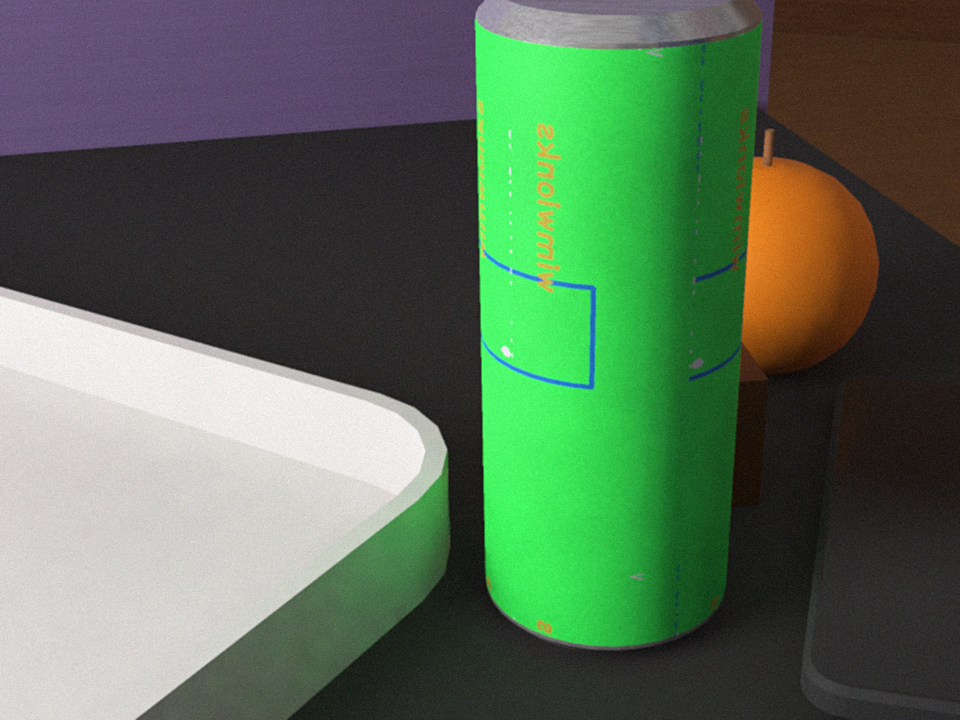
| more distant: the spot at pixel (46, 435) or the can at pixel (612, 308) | The spot at pixel (46, 435). |
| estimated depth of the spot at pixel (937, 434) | 0.377 m. |
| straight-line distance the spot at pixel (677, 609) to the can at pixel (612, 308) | 0.071 m. |
